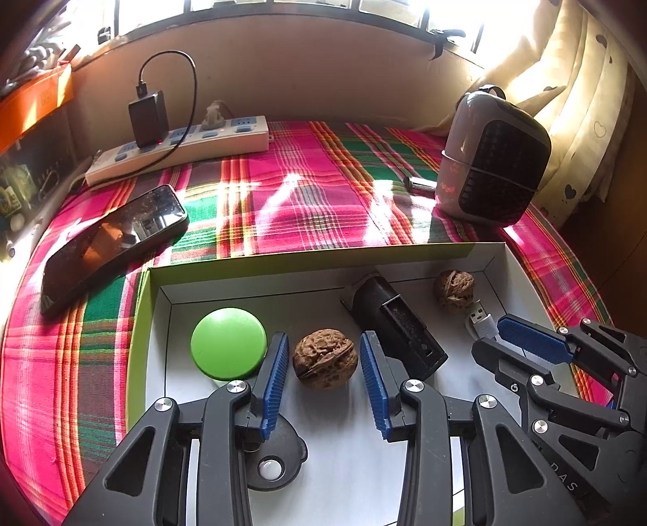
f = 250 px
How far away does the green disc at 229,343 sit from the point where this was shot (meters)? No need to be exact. Approx. 0.10 meters.
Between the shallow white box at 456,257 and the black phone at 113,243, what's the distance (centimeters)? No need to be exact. Approx. 26 centimeters.
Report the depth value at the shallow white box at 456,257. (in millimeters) Approx. 156 millimeters.
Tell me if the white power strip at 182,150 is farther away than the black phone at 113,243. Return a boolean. True
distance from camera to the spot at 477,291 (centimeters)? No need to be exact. Approx. 17 centimeters.
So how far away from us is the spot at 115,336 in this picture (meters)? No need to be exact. Approx. 0.11 meters.
